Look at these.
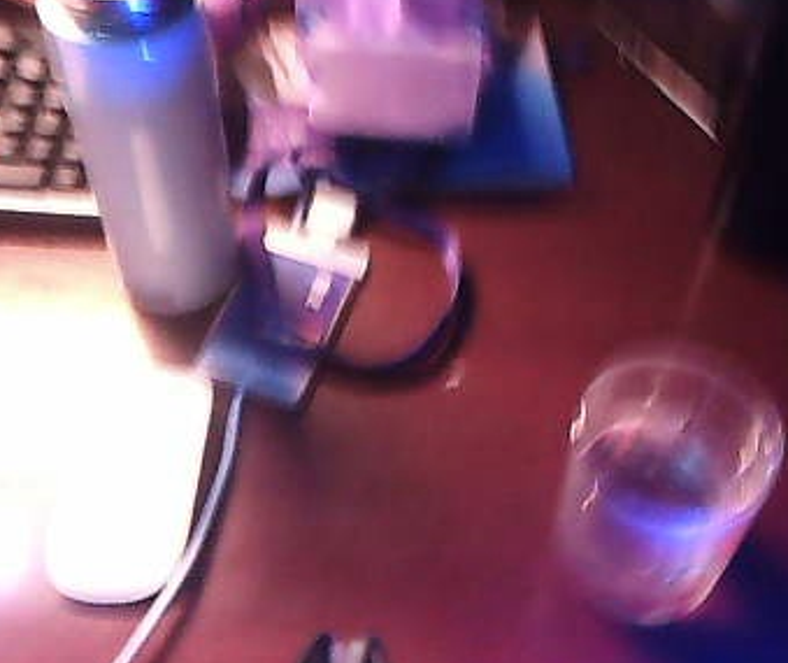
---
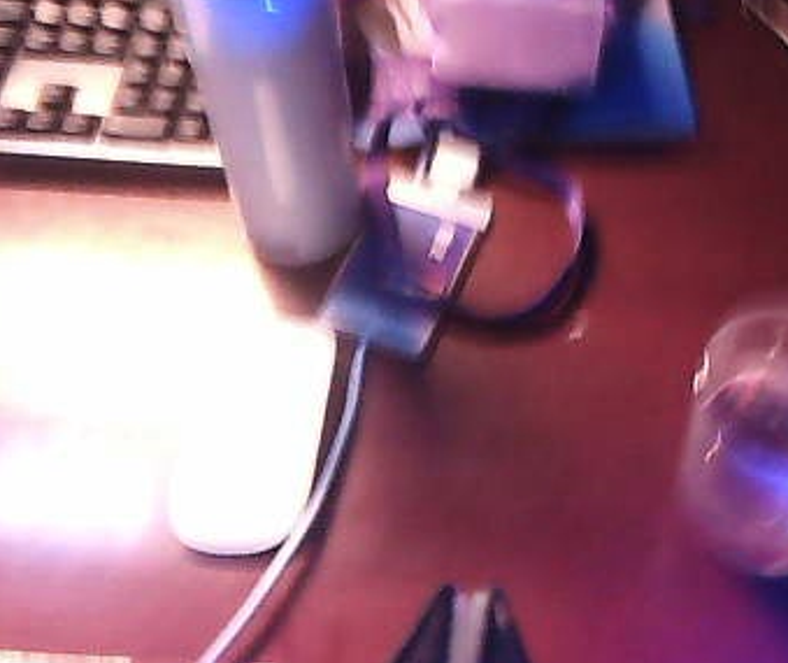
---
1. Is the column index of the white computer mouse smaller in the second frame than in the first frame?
no
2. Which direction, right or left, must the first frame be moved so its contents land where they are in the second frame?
right
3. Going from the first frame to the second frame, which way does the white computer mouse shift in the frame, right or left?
right
